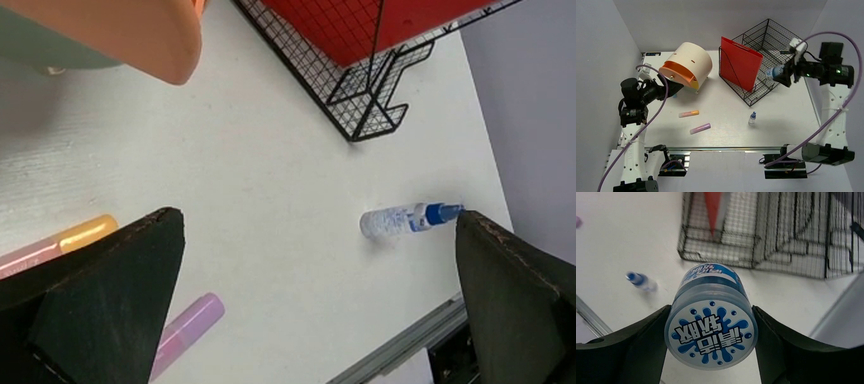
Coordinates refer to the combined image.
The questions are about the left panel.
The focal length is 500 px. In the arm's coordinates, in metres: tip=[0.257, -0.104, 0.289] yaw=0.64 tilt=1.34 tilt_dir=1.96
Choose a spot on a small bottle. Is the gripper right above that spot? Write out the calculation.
Small bottle: at (406, 219)
Going straight down, the gripper lands at: (25, 287)
Offset right in the image ≈ 0.339 m
Offset up in the image ≈ 0.098 m
Image right, in the arm's axes = (cos(yaw), sin(yaw)) = (cos(0.64), sin(0.64)) = (0.802, 0.597)
Image up, in the arm's axes = (-sin(yaw), cos(yaw)) = (-0.597, 0.802)
Move = offset right · image right + offset up · image up = 0.339 · (0.802, 0.597) + 0.098 · (-0.597, 0.802) = (0.213, 0.281) m
Goal = tip + move = (0.257, -0.104) + (0.213, 0.281) = (0.470, 0.177) m
Distance to move = √(0.213² + 0.281²) = 0.353 m
Lined up (within 0.02 m)? 0.353 ≥ 0.02, so no
